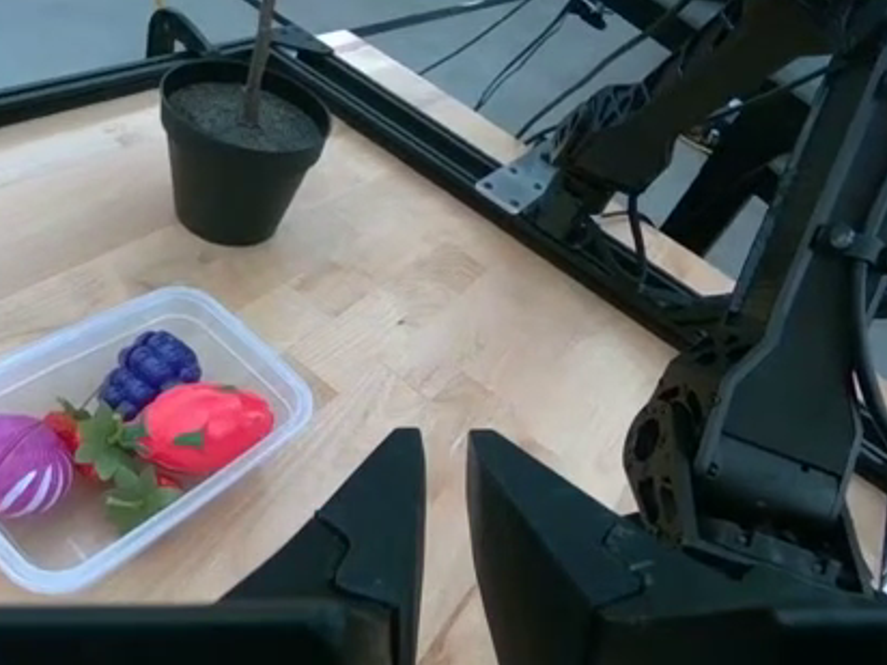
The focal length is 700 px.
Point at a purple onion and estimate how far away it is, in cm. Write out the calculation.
Position in the image: (9, 463)
Endpoints: (9, 414), (9, 517)
Span in pixels = 517 - 414 = 103 px
Actual span ≈ 4.9 cm
Distance from the camera = focal length × actual span / span in pixels = 700 × 4.9 / 103 = 33.3 cm
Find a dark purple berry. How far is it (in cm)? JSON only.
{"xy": [151, 366], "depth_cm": 37.6}
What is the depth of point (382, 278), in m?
0.569
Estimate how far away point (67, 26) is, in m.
2.401
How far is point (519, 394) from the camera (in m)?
0.525
